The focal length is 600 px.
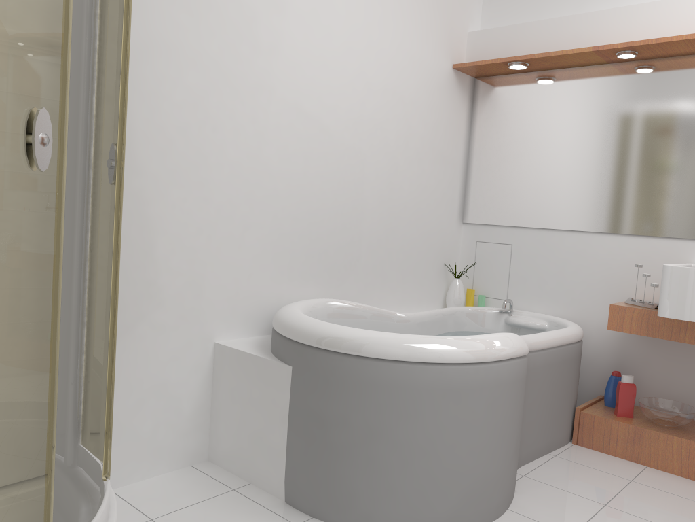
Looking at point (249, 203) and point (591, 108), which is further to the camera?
point (591, 108)

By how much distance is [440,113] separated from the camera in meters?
3.44

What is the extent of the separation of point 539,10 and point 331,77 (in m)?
1.47

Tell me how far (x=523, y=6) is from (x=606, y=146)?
98cm

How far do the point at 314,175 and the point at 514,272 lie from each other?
146cm

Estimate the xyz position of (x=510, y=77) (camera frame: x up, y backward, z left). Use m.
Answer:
(1.07, -3.53, -0.96)

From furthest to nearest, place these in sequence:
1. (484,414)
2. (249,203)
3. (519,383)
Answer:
1. (249,203)
2. (519,383)
3. (484,414)

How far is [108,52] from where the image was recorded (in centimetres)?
163

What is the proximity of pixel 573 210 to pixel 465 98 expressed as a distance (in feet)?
3.08

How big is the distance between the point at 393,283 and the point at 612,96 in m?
1.51

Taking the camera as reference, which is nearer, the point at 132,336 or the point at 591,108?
the point at 132,336

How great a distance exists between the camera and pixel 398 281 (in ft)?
10.8

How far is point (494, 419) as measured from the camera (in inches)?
80.7

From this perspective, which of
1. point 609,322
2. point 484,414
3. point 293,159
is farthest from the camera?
point 609,322

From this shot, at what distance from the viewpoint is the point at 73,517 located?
1.62 m

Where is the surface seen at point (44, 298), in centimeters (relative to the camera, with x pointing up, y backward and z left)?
(-7, -110, 55)

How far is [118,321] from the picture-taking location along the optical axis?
2.09 m

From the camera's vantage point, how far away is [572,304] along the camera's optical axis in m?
3.31

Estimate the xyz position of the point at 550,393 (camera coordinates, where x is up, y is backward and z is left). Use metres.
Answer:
(-0.60, -2.74, -0.92)

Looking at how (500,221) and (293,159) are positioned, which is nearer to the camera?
(293,159)

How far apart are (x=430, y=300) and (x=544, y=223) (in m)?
0.78

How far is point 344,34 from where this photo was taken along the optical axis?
2.79 meters

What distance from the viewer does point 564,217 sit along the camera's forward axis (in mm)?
3328
